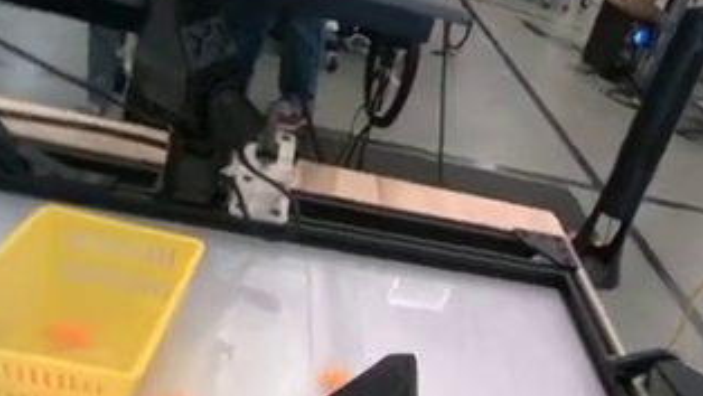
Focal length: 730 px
The camera is separated from the surface at (361, 1) by 102.0 centimeters.
The camera is separated from the surface at (670, 394) by 8.6 centimeters.
The image puts the surface at (292, 242) at a depth of 68.1 centimeters.
